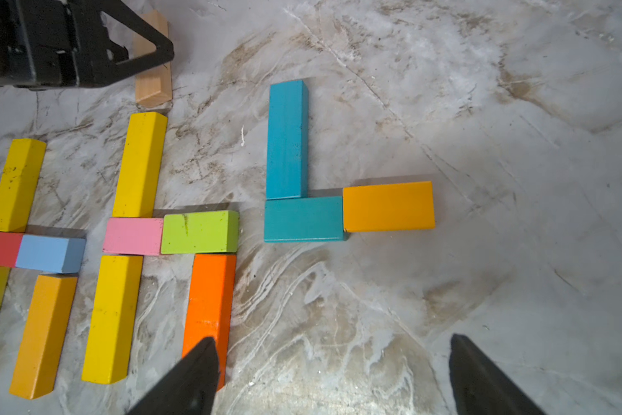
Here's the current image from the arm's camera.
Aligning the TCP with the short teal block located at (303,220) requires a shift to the left.
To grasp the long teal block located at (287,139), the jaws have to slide left.
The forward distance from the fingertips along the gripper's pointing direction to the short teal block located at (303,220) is 10.9 centimeters.
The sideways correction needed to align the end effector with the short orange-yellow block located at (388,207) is 3.4 centimeters to the right.
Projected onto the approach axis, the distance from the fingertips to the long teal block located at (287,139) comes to 14.8 centimeters.
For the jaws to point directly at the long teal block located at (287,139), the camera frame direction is up.
